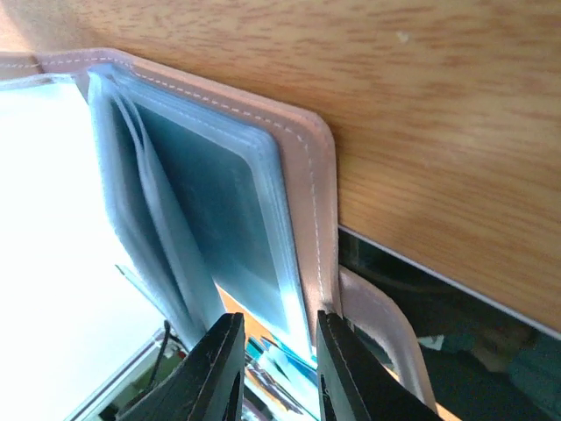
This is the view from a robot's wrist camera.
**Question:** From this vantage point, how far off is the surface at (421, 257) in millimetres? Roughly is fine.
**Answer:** 63 mm.

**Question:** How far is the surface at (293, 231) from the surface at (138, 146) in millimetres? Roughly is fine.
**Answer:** 55 mm.

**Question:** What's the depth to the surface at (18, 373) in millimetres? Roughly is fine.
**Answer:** 621 mm.

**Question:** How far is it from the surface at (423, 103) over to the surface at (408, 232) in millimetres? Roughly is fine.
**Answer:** 25 mm.

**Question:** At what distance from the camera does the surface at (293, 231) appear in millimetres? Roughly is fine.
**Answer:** 79 mm.

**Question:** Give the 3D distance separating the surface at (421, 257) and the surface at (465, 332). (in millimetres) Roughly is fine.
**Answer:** 19 mm.

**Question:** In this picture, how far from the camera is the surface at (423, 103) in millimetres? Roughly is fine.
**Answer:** 44 mm.

